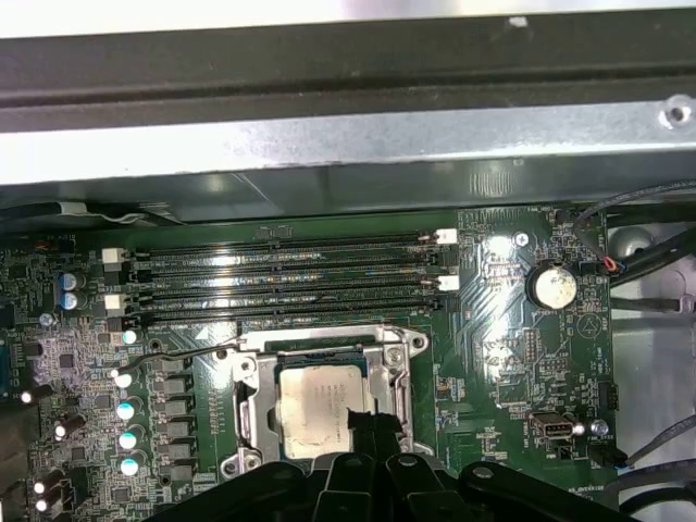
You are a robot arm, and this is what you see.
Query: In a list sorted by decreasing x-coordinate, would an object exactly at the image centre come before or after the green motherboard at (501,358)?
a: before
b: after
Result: b
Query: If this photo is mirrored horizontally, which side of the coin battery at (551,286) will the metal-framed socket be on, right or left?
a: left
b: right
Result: b
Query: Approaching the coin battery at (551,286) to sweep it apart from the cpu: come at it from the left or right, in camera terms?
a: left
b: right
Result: a
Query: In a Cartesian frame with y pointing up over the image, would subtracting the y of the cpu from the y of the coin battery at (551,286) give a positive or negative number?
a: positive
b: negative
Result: a
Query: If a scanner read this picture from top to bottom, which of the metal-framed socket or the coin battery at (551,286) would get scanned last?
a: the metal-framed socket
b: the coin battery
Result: a
